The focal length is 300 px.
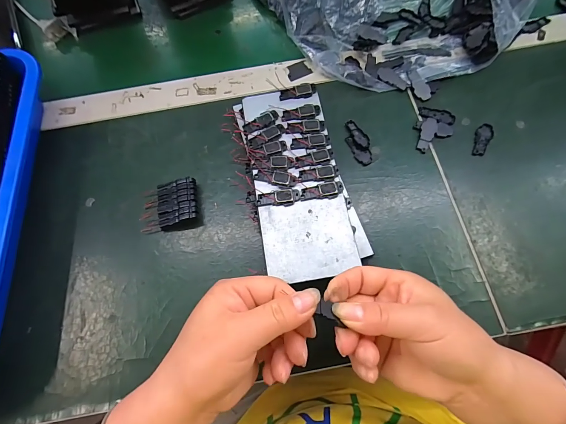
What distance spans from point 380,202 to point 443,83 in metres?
0.17

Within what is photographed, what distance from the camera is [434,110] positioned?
13.26 inches

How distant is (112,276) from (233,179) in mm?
148

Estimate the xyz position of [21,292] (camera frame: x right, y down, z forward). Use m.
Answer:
(-0.247, 0.076, 0.286)

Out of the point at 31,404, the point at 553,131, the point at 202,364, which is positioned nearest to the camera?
the point at 202,364

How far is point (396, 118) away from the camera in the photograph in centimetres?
33.8

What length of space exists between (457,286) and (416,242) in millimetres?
51

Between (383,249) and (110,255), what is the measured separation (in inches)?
10.31

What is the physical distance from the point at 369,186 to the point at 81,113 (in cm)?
34.1

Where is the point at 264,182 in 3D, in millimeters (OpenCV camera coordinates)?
(-17, -27, 286)

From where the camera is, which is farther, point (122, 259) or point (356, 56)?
point (356, 56)

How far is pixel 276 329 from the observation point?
18.3 centimetres

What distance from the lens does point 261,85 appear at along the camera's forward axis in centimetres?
35.7

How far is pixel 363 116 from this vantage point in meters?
0.34

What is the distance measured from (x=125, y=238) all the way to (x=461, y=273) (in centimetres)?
31.8

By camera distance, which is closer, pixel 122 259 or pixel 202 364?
pixel 202 364

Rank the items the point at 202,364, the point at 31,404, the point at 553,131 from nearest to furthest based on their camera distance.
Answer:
the point at 202,364, the point at 31,404, the point at 553,131

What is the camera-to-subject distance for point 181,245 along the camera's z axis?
0.29m

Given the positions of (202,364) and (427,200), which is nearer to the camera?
(202,364)

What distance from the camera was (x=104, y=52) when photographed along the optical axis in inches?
17.29

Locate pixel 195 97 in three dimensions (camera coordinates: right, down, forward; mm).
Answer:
(-103, -135, 356)

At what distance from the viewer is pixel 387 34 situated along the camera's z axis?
1.243 feet

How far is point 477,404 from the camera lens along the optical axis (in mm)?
198
